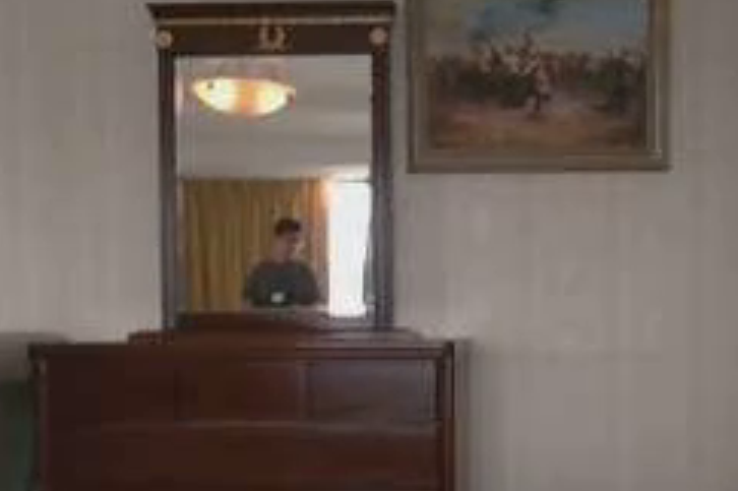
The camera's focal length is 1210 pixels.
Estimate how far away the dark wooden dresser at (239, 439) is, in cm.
328.3
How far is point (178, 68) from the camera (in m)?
3.605
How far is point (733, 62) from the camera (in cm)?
364.5
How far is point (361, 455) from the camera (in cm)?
325.0
